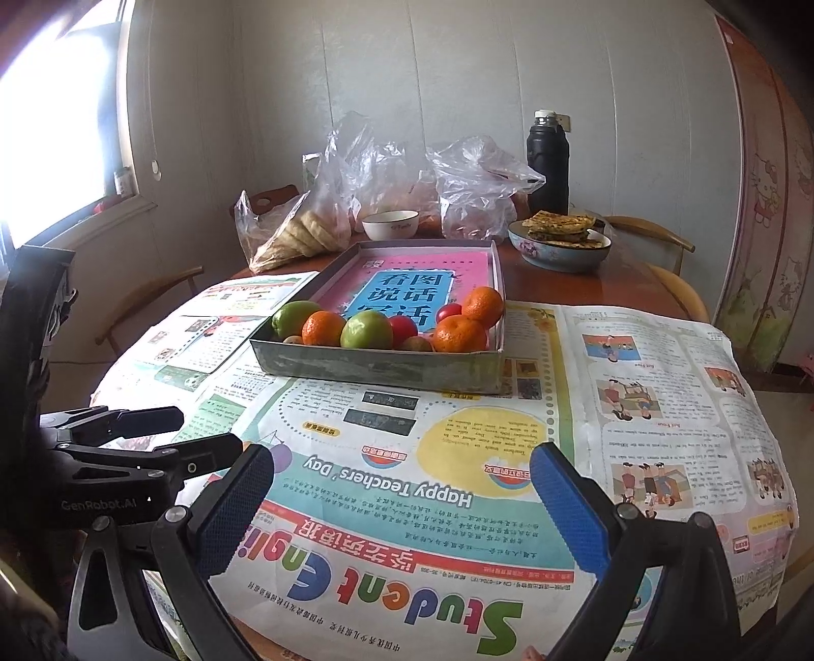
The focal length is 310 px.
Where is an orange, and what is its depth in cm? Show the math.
Position in the image: (456, 333)
Endpoints: (434, 333), (486, 333)
Apparent span = 486 − 434 = 52 px
True span ≈ 4.1 cm
Distance from the camera = focal length × true span ÷ apparent span = 310 × 4.1 ÷ 52 = 24.4 cm
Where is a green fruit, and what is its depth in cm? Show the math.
Position in the image: (369, 329)
Endpoints: (343, 328), (391, 330)
Apparent span = √((391 − 343)² + (330 − 328)²) = 48 px
True span ≈ 3.8 cm
Distance from the camera = focal length × true span ÷ apparent span = 310 × 3.8 ÷ 48 = 24.5 cm
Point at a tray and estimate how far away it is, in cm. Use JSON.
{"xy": [337, 288], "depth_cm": 41.8}
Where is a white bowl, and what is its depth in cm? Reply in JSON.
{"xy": [385, 226], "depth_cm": 54.4}
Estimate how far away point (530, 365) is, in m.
0.26
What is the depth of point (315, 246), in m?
0.58
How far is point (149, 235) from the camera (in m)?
0.81
